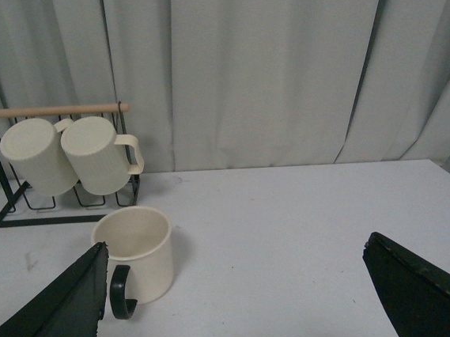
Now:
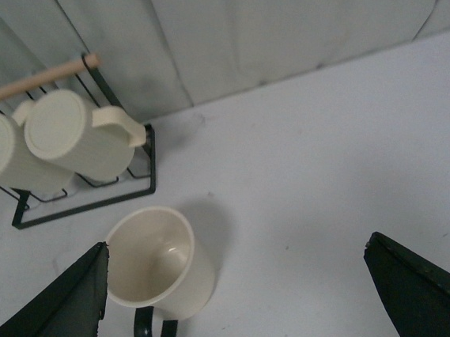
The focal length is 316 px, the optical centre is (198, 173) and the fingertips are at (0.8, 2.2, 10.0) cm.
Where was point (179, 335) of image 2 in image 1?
[135, 314]
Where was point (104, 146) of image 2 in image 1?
[113, 164]
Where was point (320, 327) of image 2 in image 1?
[250, 319]
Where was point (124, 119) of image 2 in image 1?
[136, 146]
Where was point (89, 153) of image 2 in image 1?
[101, 163]
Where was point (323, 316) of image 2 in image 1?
[254, 312]
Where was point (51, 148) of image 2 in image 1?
[79, 148]
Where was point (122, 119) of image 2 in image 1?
[135, 145]
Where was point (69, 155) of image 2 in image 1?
[88, 158]
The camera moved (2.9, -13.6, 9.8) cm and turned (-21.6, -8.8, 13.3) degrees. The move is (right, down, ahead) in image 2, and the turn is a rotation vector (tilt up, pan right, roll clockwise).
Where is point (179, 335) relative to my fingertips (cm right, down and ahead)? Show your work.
Match in image 1: (135, 314)
Lens distortion: small
Corrected for the turn = (135, 314) rotated by (21.6, 8.8, -13.3) degrees = (205, 190)
Parallax in y = 190 - 335 = -145 px
Pixels from centre = 190 - 173 = 17 px
Depth = (focal length · move down - pixels from centre · move ahead) / parallax = (316 · (-13.6) - 17 · 9.8) / (-145) = (-4297.6 - 166.6) / (-145) = -4464.2 / (-145) = 30.8 cm
Right of the camera = (x - centre x) · depth / focal length = (179 - 198) · 30.8 / 316 = -1.9 cm
Down from the camera = (y - centre y) · depth / focal length = (335 - 173) · 30.8 / 316 = 15.8 cm
Offset = (right, down, depth) - fingertips = (-1.9, 15.8, 30.8) - (0.8, 2.2, 10.0) = (-2.7, 13.6, 20.8) cm
Between the fingers? no
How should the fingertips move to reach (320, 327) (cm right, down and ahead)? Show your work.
Match in image 1: (250, 319)
Lens distortion: small
Corrected for the turn = (250, 319) rotated by (21.6, 8.8, -13.3) degrees = (313, 174)
Parallax in y = 174 - 327 = -153 px
Pixels from centre = 174 - 173 = 1 px
Depth = (focal length · move down - pixels from centre · move ahead) / parallax = (316 · (-13.6) - 1 · 9.8) / (-153) = (-4297.6 - 9.8) / (-153) = -4307.4 / (-153) = 28.2 cm
Right of the camera ≈ 11.1 cm
Down from the camera ≈ 13.9 cm
Offset = (right, down, depth) - fingertips = (11.1, 13.9, 28.2) - (0.8, 2.2, 10.0) = (10.3, 11.7, 18.2) cm
Between the fingers? no
